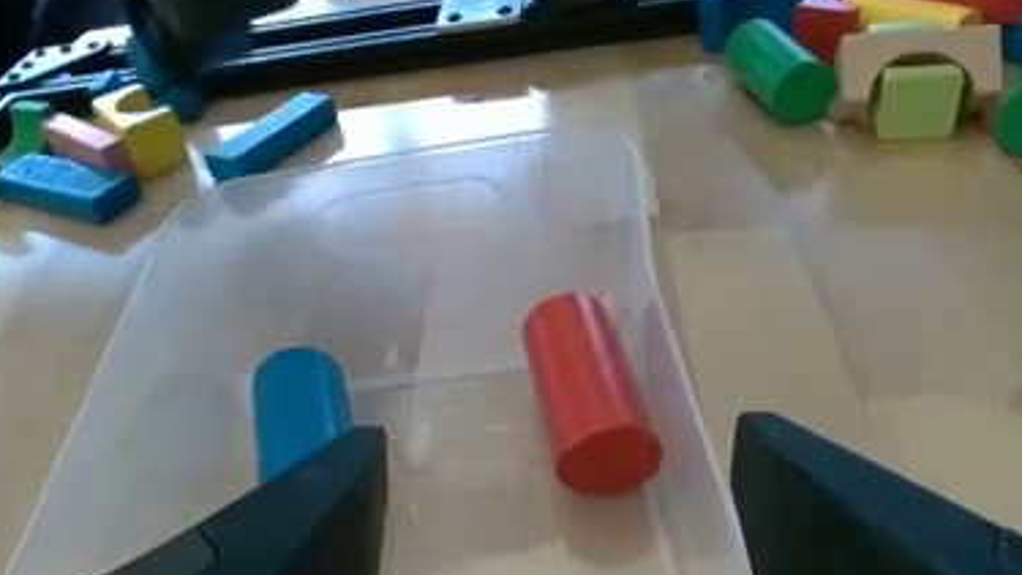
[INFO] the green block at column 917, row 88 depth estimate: 0.366 meters.
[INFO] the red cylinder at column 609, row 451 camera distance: 0.237 meters.
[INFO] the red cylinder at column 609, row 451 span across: 0.028 meters.
